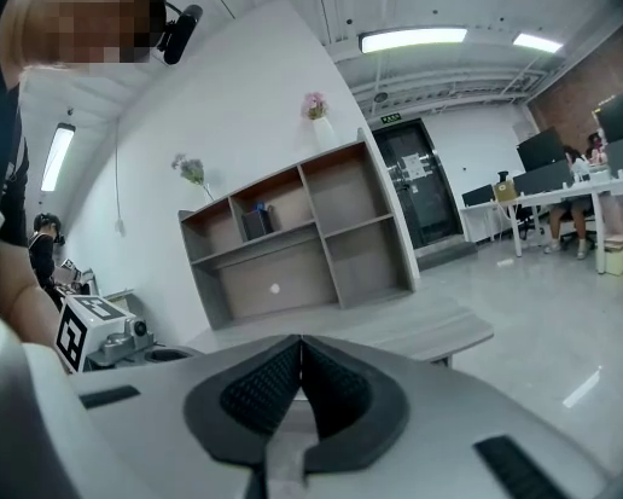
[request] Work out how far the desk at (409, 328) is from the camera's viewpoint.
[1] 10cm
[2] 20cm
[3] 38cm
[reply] 3
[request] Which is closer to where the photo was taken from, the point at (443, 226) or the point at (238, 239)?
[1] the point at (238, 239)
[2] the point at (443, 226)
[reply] 1
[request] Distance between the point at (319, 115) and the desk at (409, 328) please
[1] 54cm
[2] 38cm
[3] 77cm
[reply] 3
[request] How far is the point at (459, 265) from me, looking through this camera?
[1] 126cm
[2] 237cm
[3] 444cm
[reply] 2
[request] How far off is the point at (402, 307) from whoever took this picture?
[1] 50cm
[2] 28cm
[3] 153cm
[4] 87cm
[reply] 1
